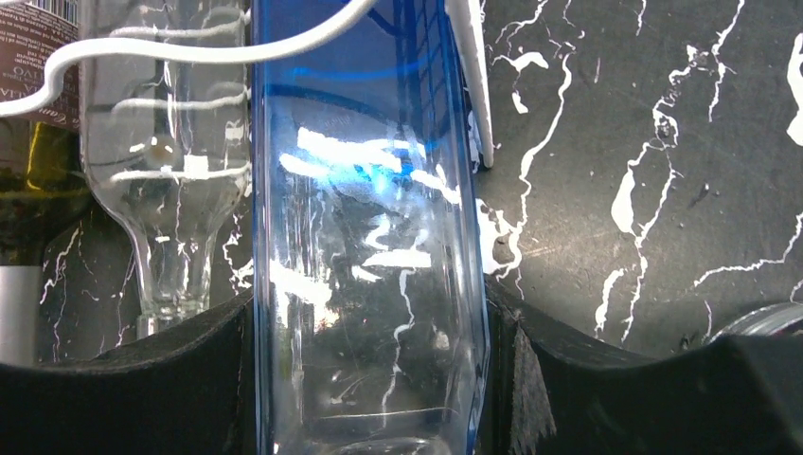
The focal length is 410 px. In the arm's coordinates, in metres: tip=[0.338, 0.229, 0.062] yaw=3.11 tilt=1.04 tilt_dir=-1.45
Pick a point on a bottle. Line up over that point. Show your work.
Bottle: at (372, 322)
Spot straight below the gripper: (380, 280)
Gap right in the image ≈ 0.012 m
Gap up in the image ≈ -0.012 m
Image right, in the arm's axes = (cos(yaw), sin(yaw)) = (cos(3.11), sin(3.11)) = (-1.000, 0.032)
Image up, in the arm's axes = (-sin(yaw), cos(yaw)) = (-0.032, -1.000)
Move = gap right × image right + gap up × image up = 0.012 × (-1.000, 0.032) + (-0.012) × (-0.032, -1.000) = (-0.012, 0.012) m
New position = tip + move = (0.338, 0.229) + (-0.012, 0.012) = (0.326, 0.241) m
Distance to move = √((-0.012)² + 0.012²) = 0.017 m
Lined up already (within 0.02 m)? 0.017 < 0.02, so yes
